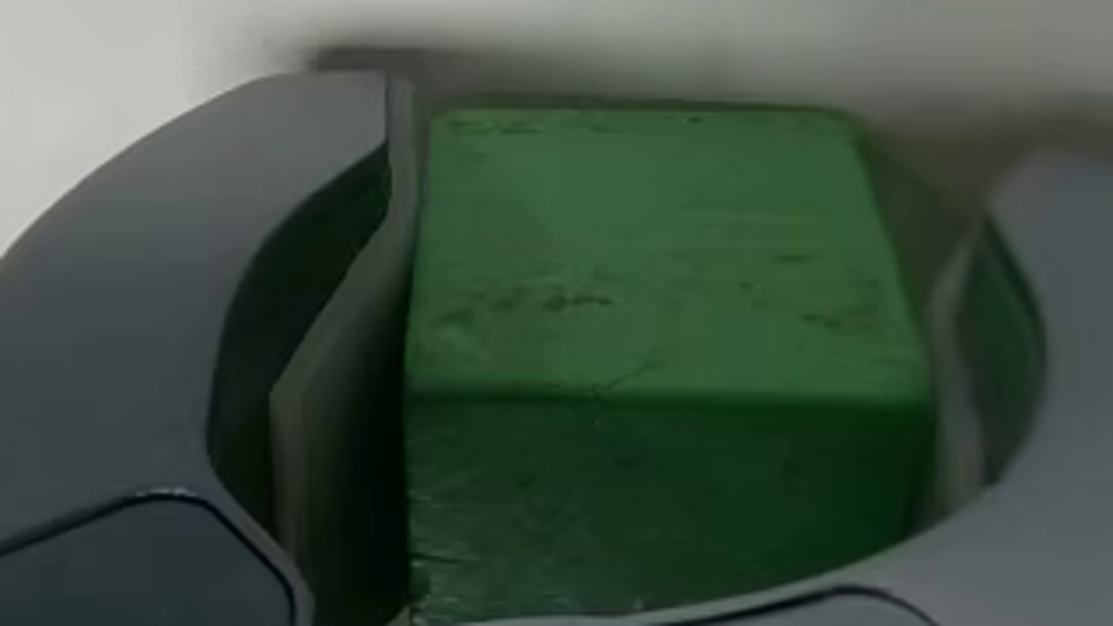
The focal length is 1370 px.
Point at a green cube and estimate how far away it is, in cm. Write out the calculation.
Position in the image: (663, 351)
Endpoints: (404, 367), (929, 367)
Size in the image = 929 - 404 = 525 px
Physical size: about 3.7 cm
Distance from the camera = focal length * physical size / size in the image = 1370 * 3.7 / 525 = 9.7 cm
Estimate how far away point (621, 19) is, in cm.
12.3
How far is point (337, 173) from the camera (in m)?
0.10
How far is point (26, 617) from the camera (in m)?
0.07
